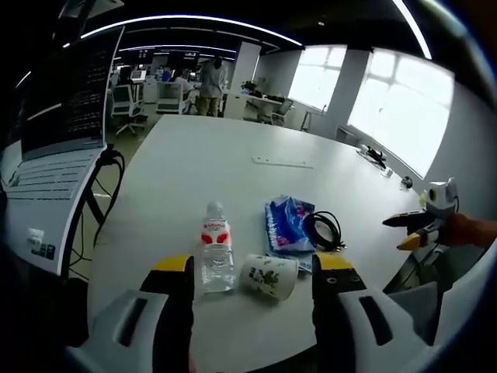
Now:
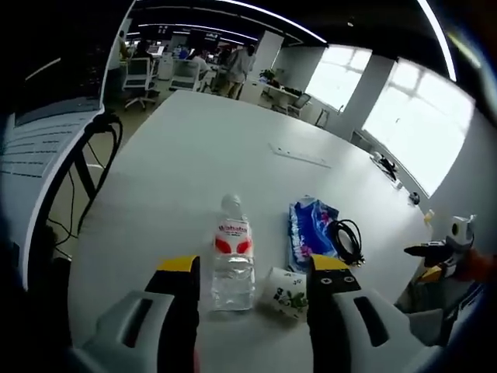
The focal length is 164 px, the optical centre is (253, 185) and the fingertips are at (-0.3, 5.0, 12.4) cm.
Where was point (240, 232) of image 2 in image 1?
[219, 227]
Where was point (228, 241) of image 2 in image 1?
[210, 234]
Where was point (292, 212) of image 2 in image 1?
[267, 210]
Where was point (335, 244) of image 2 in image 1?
[312, 234]
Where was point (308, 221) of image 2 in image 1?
[282, 217]
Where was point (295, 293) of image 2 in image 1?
[266, 271]
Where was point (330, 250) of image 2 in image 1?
[301, 238]
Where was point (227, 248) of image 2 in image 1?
[210, 239]
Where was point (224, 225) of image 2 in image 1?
[207, 224]
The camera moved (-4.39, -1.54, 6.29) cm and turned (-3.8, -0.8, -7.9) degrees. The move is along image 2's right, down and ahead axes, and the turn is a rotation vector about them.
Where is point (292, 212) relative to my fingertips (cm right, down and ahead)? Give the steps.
Same point in image 1: (267, 210)
Lens distortion: small
Without the rotation = (267, 210) rotated by (3.8, 0.8, 7.9) degrees = (266, 201)
Parallax in x = 266 - 292 = -26 px
Pixels from centre = 266 - 253 = 13 px
Depth = (focal length * move right - pixels from centre * move ahead) / parallax = (164 * (-4.39) - 13 * 6.29) / (-26) = (-719.96 - 81.77) / (-26) = -801.73 / (-26) = 30.8 cm
Right of the camera ≈ 7.5 cm
Down from the camera ≈ 5.3 cm
From the fingertips = (right, down, depth) - fingertips = (7.5, 5.3, 30.8) - (-0.3, 5.0, 12.4) = (7.8, 0.3, 18.4) cm
Between the fingers? no
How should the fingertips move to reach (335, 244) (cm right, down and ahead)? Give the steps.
Same point in image 1: (312, 234)
Lens distortion: too large to triangulate
Estimated depth ≈ 29.5 cm
Right of the camera ≈ 17.2 cm
Down from the camera ≈ 12.3 cm
From the fingertips = (right, down, depth) - fingertips = (17.2, 12.3, 29.5) - (-0.3, 5.0, 12.4) = (17.5, 7.3, 17.1) cm
Between the fingers? no
